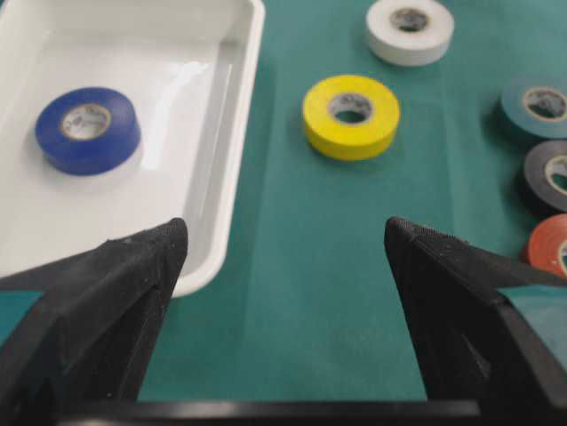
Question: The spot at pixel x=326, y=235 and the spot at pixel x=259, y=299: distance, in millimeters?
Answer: 67 millimeters

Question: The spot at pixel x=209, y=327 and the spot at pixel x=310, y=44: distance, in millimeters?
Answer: 282 millimeters

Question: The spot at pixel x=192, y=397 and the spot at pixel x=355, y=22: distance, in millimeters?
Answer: 368 millimeters

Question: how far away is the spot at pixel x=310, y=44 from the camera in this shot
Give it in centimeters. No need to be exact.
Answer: 51 centimeters

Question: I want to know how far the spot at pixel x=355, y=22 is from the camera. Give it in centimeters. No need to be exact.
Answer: 53 centimeters

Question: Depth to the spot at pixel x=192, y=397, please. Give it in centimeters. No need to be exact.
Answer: 33 centimeters

